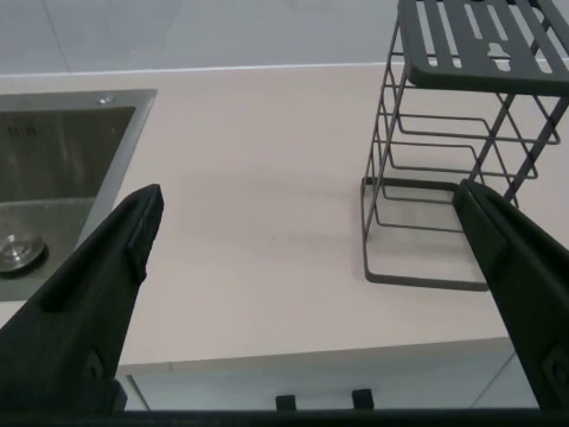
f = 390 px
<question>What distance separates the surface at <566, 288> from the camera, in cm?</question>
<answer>That's 8.4 cm.</answer>
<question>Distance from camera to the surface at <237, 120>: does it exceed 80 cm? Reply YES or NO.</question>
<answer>NO</answer>
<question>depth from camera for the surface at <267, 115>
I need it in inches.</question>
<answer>About 23.0 in from the camera.</answer>
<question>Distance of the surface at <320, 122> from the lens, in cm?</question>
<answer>Maybe 57.1 cm.</answer>
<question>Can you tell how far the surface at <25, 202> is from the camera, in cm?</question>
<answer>I'd estimate 66.5 cm.</answer>
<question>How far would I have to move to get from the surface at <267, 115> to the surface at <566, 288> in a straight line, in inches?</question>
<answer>Somewhere around 21.0 in.</answer>
